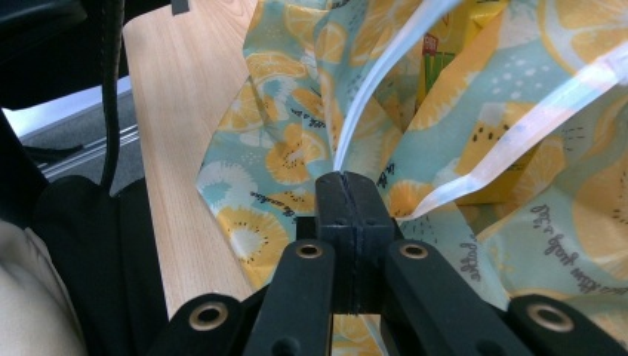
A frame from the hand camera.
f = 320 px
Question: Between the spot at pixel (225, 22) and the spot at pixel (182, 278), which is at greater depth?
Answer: the spot at pixel (225, 22)

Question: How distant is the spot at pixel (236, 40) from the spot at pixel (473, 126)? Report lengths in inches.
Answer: around 11 inches

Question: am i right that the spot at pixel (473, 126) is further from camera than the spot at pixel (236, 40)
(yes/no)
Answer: no

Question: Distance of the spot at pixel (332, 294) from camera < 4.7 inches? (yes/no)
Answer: yes

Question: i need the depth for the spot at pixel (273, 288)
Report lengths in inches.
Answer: around 2 inches

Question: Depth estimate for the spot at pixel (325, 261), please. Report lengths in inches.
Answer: around 3 inches

